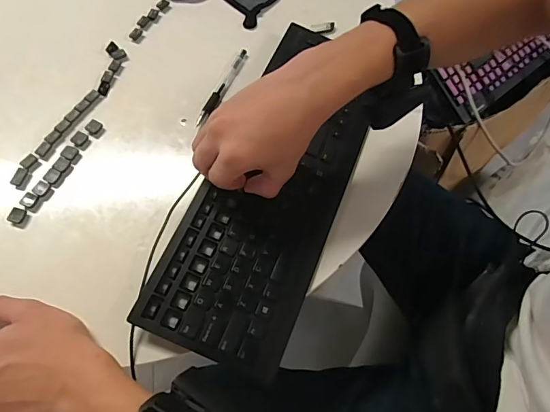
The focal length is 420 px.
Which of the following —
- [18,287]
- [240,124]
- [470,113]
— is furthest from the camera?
[470,113]

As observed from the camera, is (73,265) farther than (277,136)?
Yes

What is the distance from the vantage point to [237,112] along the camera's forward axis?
36.7cm

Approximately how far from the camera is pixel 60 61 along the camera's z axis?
54.1 cm

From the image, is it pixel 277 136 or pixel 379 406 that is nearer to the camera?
pixel 277 136

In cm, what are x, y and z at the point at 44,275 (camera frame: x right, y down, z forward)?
(-22.9, 6.9, 42.0)

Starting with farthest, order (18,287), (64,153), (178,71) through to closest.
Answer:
(178,71), (64,153), (18,287)

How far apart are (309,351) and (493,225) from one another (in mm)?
646

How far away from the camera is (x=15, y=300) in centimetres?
39.1

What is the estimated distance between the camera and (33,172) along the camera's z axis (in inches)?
18.36

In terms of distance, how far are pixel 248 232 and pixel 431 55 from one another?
0.246m

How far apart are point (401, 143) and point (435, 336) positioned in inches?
10.18

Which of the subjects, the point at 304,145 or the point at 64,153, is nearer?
the point at 304,145

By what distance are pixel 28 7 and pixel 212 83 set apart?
289 mm

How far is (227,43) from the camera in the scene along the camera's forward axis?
57.4 centimetres

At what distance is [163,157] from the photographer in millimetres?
488

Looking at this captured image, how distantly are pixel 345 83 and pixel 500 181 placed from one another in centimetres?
91.3

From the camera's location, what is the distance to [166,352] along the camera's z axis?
15.63 inches

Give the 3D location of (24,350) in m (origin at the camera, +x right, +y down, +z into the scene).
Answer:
(-0.209, 0.120, 0.351)

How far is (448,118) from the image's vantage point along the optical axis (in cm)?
83.6

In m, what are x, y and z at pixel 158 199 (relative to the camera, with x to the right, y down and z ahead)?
(-0.128, -0.007, 0.462)

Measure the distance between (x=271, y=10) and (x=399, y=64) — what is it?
11.07 inches

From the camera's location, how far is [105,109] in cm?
50.1
